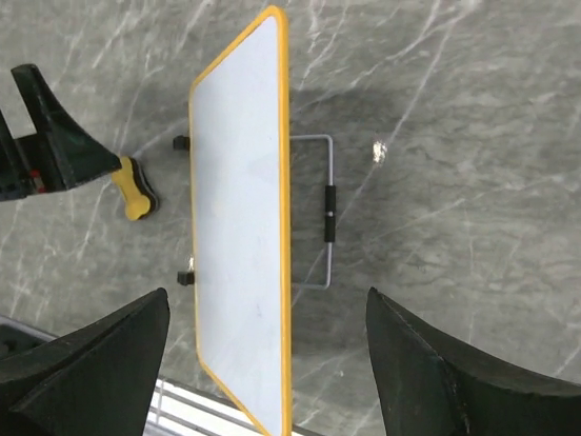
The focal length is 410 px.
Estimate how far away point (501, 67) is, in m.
0.342
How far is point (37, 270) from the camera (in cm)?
58.6
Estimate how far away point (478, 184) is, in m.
0.358
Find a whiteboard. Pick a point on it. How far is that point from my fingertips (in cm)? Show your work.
Where the fingertips would meet: pixel (264, 302), depth ≈ 14.9 cm
Whiteboard: pixel (240, 116), depth ≈ 31.3 cm
Forward = object depth - fingertip depth = 31.3 - 14.9 = 16.4 cm
Right of the fingertips ≈ -2.4 cm
Down from the fingertips ≈ -12.0 cm
Straight-line distance = √(forward² + right² + down²) = √(16.4² + (-2.4)² + (-12.0)²) = 20.5 cm
